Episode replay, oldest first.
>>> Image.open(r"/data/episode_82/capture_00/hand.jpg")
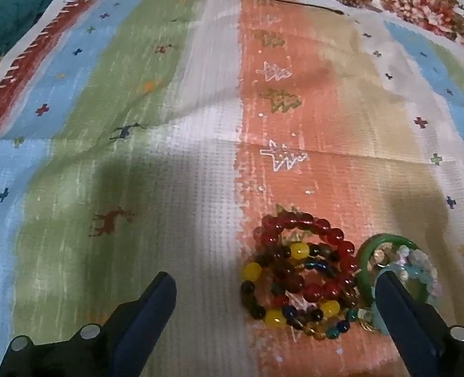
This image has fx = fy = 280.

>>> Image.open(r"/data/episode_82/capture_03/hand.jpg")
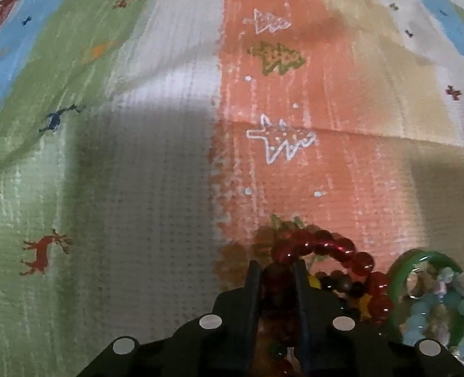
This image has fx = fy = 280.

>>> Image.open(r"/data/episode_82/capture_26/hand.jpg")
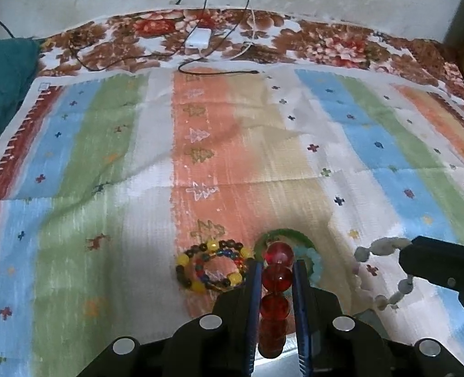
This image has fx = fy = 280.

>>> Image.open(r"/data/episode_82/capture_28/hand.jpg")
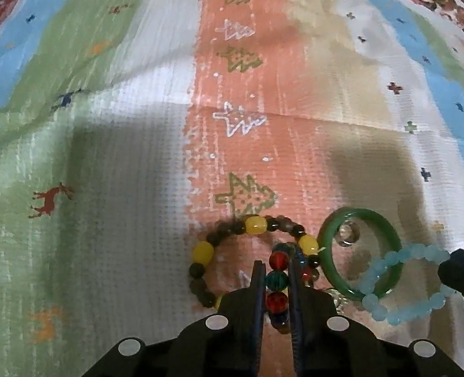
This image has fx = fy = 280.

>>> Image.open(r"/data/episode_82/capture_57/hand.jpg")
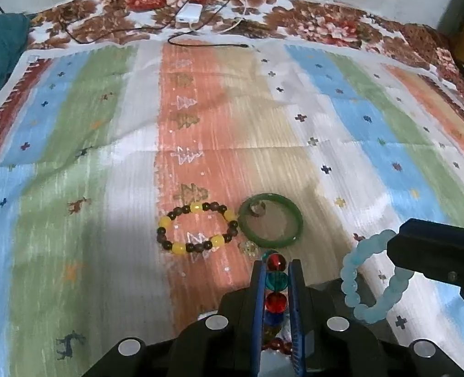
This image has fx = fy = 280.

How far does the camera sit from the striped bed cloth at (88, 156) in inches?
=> approx. 13.2 in
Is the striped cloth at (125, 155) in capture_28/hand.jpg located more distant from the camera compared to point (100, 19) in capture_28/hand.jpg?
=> no
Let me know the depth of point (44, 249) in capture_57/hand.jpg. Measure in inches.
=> approx. 10.2 in
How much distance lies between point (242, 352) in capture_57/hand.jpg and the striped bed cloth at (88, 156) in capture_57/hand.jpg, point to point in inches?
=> approx. 13.4 in
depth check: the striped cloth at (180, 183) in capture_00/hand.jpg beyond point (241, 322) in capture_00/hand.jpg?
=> yes
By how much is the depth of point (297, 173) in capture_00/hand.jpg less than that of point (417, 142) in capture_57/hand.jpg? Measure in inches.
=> 9.0 in
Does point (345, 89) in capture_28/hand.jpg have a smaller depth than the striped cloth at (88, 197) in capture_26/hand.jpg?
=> yes
